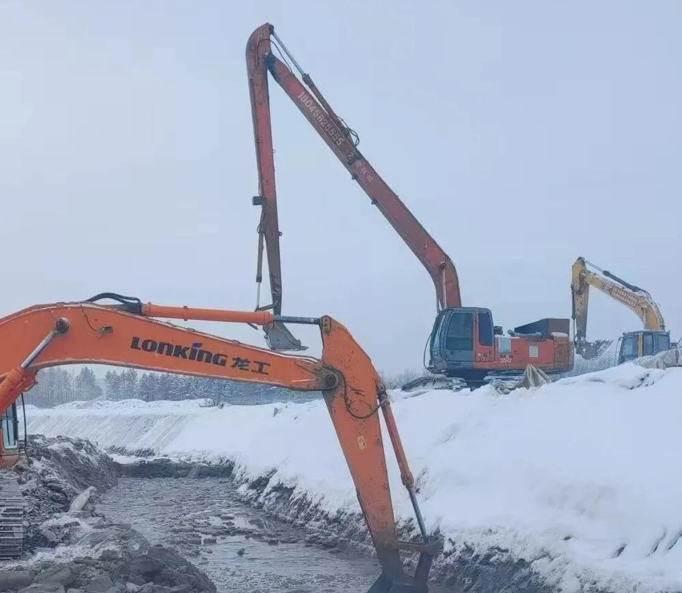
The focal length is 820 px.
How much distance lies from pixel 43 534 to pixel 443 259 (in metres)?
11.3

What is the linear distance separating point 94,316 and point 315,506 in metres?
8.34

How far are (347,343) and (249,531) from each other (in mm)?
7575

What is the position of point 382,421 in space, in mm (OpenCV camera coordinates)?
(839, 2517, 16483)

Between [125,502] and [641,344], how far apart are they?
15.6m

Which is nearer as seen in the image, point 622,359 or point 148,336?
point 148,336

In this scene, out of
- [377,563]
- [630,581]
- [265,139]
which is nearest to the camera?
[630,581]

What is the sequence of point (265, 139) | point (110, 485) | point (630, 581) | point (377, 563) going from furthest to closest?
point (110, 485), point (265, 139), point (377, 563), point (630, 581)

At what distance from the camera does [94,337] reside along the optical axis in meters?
8.04

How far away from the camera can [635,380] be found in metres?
12.4

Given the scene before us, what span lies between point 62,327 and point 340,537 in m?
6.90

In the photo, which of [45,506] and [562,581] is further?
[45,506]

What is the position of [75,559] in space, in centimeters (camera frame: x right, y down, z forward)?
(-281, 279, 873)

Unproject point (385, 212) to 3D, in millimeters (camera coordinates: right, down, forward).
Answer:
(1017, -1886, 18546)

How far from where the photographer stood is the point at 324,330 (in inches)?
329

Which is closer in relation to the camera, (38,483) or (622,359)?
(38,483)

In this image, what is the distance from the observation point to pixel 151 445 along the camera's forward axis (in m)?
37.9

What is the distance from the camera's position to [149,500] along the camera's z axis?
66.5 feet

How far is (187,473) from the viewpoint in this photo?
27.3 metres

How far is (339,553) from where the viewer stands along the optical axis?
41.3 feet

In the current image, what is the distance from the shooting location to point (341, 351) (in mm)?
8408

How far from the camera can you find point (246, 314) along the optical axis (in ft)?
26.8

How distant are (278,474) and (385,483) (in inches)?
425
